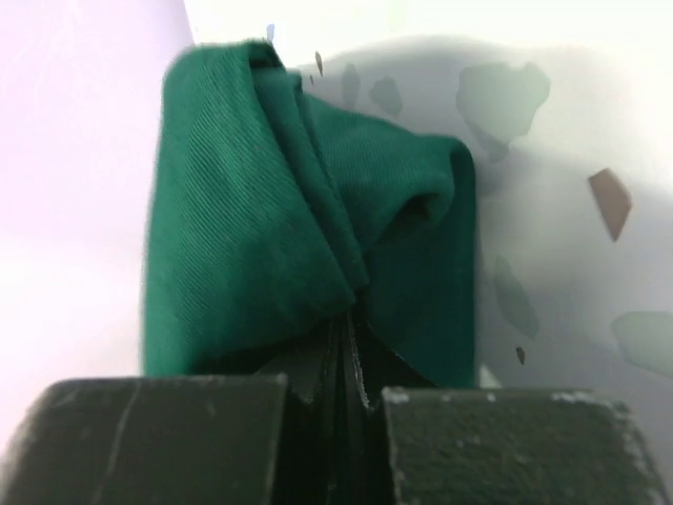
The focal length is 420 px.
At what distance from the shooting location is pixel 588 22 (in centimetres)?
7.2

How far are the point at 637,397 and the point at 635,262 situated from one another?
1.18 inches

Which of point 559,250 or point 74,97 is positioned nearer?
point 559,250

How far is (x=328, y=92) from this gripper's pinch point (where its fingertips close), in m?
0.097

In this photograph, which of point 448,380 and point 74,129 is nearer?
point 448,380

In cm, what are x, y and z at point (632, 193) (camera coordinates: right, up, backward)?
(5.2, 1.2, -7.4)

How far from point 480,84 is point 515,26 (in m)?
0.016

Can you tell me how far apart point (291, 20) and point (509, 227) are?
6.04 inches

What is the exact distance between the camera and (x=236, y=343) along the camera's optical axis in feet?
0.306

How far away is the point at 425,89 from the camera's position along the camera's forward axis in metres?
0.120

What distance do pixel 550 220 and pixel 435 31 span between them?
0.058 meters

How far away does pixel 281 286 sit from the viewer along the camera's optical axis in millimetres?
92

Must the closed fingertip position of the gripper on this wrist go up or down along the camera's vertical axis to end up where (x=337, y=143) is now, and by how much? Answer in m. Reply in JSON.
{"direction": "up", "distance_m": 0.049}

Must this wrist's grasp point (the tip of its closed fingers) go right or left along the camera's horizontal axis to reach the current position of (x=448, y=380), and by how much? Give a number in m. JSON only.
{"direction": "right", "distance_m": 0.035}

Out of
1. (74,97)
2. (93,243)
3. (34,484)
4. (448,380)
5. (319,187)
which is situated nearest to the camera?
(34,484)

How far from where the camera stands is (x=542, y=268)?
9.9 centimetres

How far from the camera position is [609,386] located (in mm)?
92

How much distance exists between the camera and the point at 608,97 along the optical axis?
7.3 cm

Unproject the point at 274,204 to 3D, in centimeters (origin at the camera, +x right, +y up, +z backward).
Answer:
(-1.4, 1.1, -8.6)

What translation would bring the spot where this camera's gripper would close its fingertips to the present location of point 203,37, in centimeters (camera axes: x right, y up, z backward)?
(-14.6, 24.9, -27.7)

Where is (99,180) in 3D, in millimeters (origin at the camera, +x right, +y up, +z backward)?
(-341, 109, -568)

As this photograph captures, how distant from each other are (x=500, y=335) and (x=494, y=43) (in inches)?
3.08

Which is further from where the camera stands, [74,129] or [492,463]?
[74,129]

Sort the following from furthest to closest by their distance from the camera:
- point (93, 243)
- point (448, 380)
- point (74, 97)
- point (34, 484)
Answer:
point (93, 243) > point (74, 97) > point (448, 380) > point (34, 484)

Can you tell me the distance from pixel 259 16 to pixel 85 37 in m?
0.376

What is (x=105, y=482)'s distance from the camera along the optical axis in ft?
0.096

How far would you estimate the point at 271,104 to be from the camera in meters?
0.091
